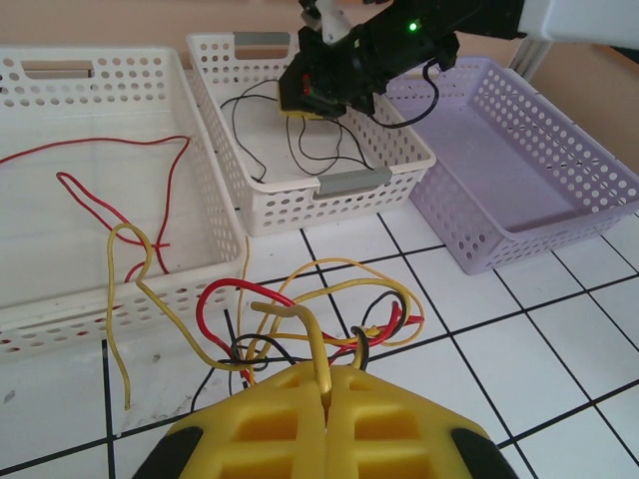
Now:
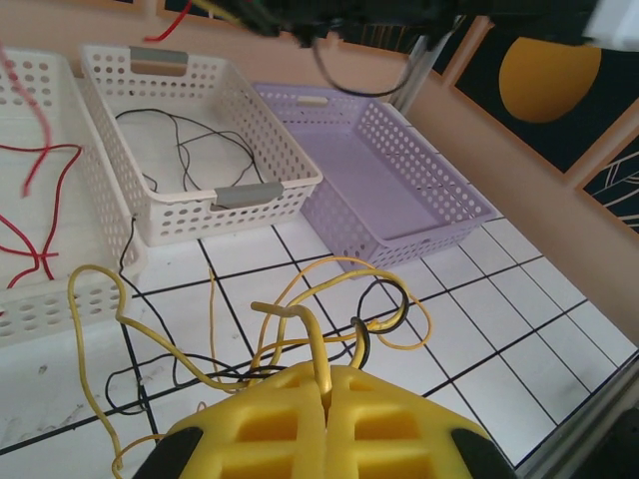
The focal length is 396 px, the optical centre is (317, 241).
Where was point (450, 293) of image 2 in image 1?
[591, 294]
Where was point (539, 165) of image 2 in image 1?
out of view
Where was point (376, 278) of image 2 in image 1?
[497, 274]
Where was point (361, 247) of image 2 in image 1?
[481, 239]
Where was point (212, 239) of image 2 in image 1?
[314, 229]
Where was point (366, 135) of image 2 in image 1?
[484, 107]
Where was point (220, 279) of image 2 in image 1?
[322, 272]
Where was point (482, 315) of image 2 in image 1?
[635, 324]
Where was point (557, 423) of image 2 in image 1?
out of view
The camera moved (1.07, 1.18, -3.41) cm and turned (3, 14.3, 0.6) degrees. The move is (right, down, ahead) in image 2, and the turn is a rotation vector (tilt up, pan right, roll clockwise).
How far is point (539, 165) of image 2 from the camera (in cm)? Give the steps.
Match in image 1: out of view, so can't triangulate
Depth by eye ≈ 76.3 cm
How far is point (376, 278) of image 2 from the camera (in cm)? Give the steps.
Match in image 1: (497, 274)
Lens distortion: small
With the camera's turn undone = (497, 274) rotated by (-3, -14.3, -0.6) degrees = (389, 291)
Disparity in x = 389 - 376 = 13 px
Pixels from centre = 389 - 317 = 72 px
Depth = (focal length × move right - pixels from centre × move ahead) / disparity = (396 × 1.07 - 72 × (-3.41)) / 13 = (423.72 - (-245.52)) / 13 = 669.24 / 13 = 51.5 cm
